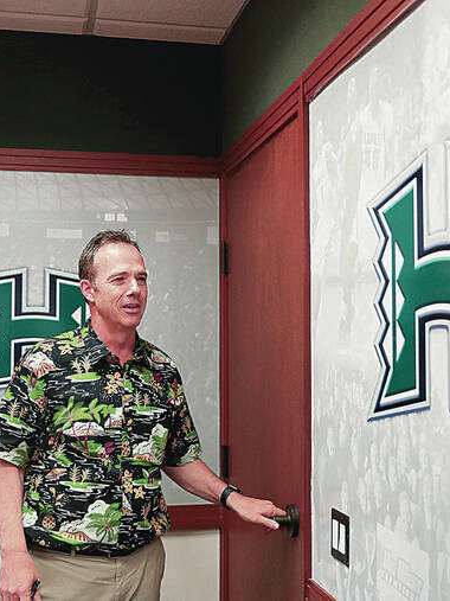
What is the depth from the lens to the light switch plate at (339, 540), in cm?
172.7
